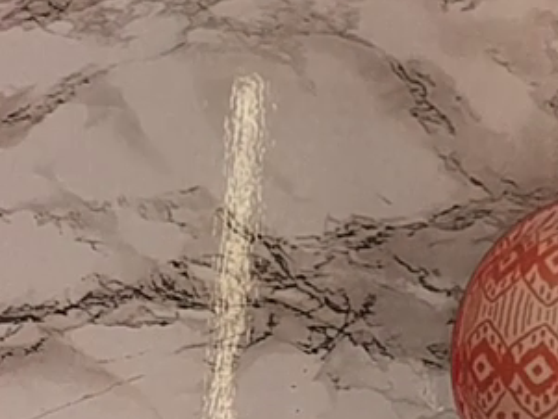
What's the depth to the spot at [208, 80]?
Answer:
roughly 11.3 in
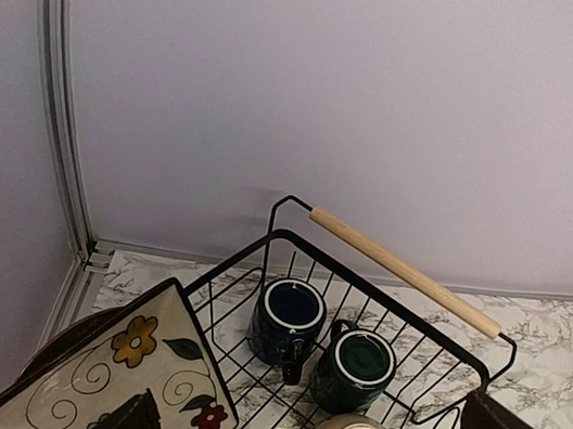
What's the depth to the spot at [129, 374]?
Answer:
roughly 10.5 in
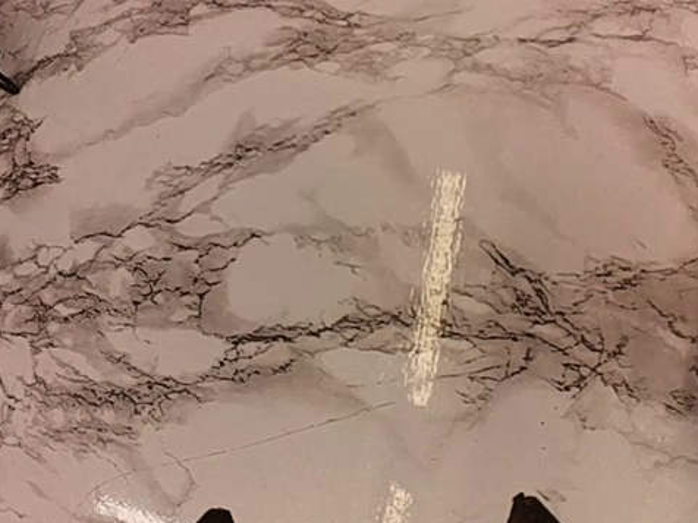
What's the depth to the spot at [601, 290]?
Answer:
roughly 7.9 in
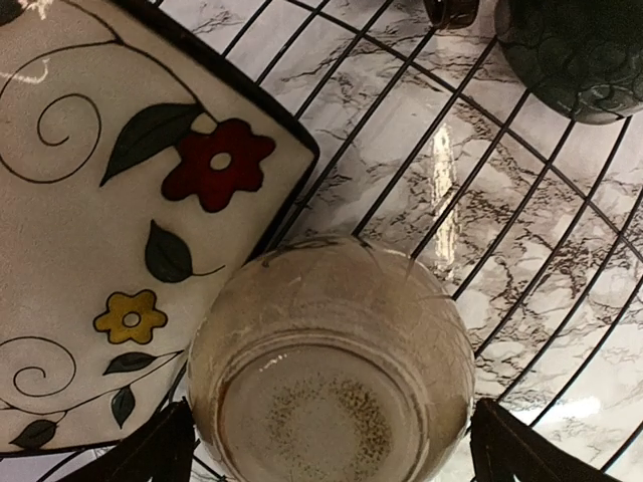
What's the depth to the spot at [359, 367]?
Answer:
roughly 3.1 in
